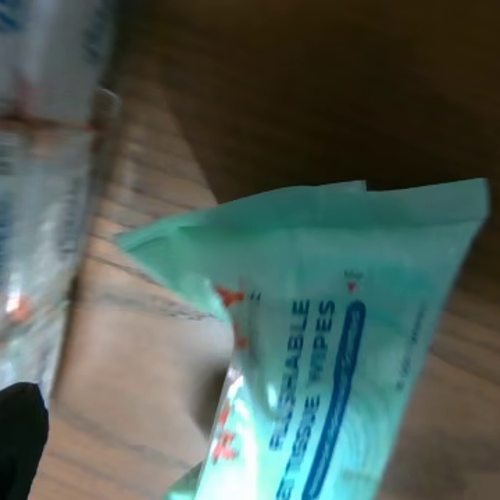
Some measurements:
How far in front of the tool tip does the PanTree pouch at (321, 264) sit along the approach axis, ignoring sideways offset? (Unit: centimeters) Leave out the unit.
1.3
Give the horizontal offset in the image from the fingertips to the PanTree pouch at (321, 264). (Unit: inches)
right by 0.6
